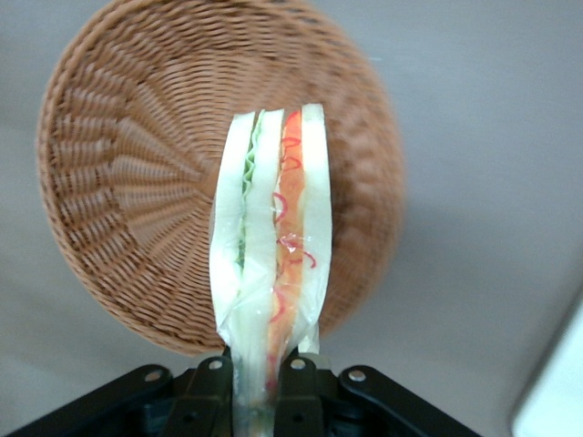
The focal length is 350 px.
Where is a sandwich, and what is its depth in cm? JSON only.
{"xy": [273, 255], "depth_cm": 13.4}
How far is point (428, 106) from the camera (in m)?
0.279
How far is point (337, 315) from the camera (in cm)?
27.1
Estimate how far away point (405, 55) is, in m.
0.273
